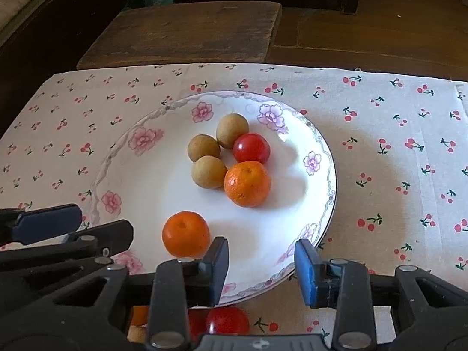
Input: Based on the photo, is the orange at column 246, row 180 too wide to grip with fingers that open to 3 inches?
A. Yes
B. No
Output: B. No
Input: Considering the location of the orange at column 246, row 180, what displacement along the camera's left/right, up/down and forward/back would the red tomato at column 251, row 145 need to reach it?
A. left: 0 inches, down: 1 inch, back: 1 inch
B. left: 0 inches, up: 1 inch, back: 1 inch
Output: A. left: 0 inches, down: 1 inch, back: 1 inch
